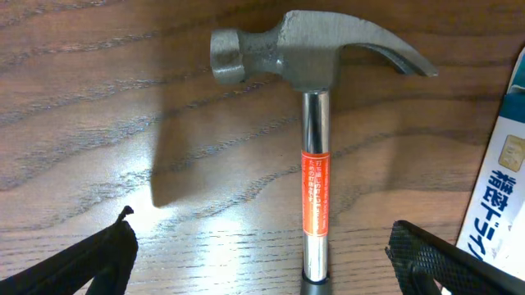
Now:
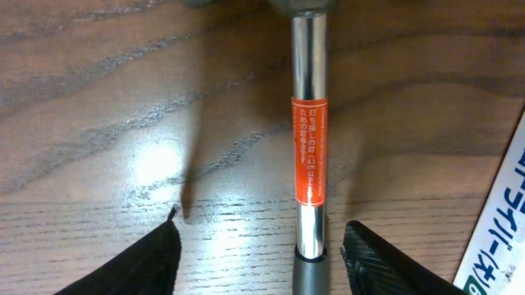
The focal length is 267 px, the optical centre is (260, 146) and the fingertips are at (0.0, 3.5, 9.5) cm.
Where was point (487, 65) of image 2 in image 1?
[454, 122]
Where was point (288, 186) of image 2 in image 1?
[295, 218]
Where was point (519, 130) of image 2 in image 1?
[483, 171]
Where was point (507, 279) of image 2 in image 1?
out of view
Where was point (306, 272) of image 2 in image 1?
[312, 293]
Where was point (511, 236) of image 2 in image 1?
[481, 258]
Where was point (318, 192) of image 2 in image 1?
[323, 225]
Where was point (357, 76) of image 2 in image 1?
[352, 130]
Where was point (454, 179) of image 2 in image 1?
[435, 210]
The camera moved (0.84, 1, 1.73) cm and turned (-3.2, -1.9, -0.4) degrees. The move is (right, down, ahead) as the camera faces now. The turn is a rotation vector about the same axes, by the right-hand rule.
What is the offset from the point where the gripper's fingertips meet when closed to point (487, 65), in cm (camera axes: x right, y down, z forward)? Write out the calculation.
In image 1: (454, 122)
Lens distortion: small
Without the rotation = (454, 122) rotated by (3.2, 1.9, 0.4) degrees = (469, 108)
Shift in y = 108 - 65 = 43 px
Pixels from centre = 108 - 146 = -38 px
Depth = (focal length * move down - pixels from centre * move ahead) / shift = (267 * 1 - (-38) * 1.73) / 43 = (267 - (-65.74)) / 43 = 332.74 / 43 = 7.7 cm
Right of the camera = (x - centre x) * depth / focal length = (487 - 260) * 7.7 / 267 = 6.5 cm
Down from the camera = (y - centre y) * depth / focal length = (65 - 146) * 7.7 / 267 = -2.3 cm
From the fingertips = (right, down, depth) - fingertips = (6.5, -2.3, 7.7) - (0.0, 3.5, 9.5) = (6.5, -5.8, -1.8) cm
Would closing now pinch that exact spot? no
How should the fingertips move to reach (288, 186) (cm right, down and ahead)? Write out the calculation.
In image 1: (295, 218)
Lens distortion: small
Without the rotation = (295, 218) rotated by (3.2, 1.9, 0.4) degrees = (303, 203)
Shift in y = 203 - 186 = 17 px
Pixels from centre = 203 - 146 = 57 px
Depth = (focal length * move down - pixels from centre * move ahead) / shift = (267 * 1 - 57 * 1.73) / 17 = (267 - 98.61) / 17 = 168.39 / 17 = 9.9 cm
Right of the camera = (x - centre x) * depth / focal length = (288 - 260) * 9.9 / 267 = 1.0 cm
Down from the camera = (y - centre y) * depth / focal length = (186 - 146) * 9.9 / 267 = 1.5 cm
From the fingertips = (right, down, depth) - fingertips = (1.0, 1.5, 9.9) - (0.0, 3.5, 9.5) = (1.0, -2.0, 0.4) cm
Would closing now pinch that exact spot? maybe
